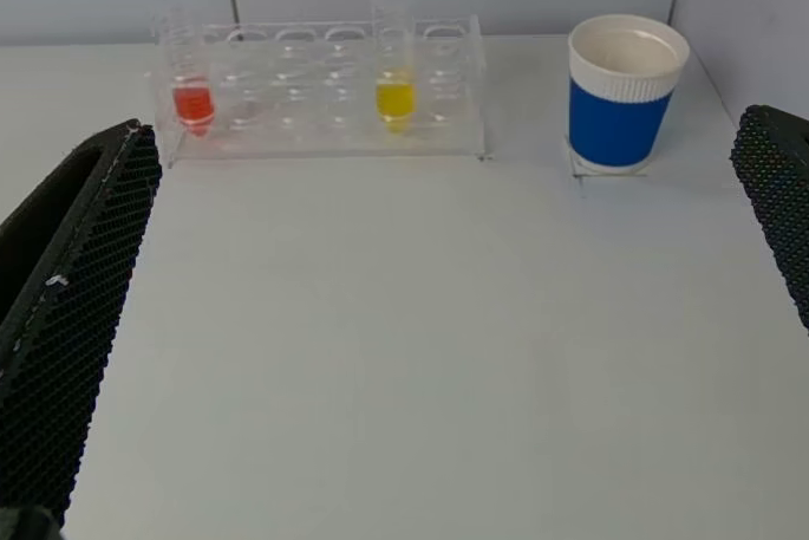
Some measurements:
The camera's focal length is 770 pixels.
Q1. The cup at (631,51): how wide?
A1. about 6.2 centimeters

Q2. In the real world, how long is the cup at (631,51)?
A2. about 10.7 centimeters

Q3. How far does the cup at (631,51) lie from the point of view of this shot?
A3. about 51.7 centimeters

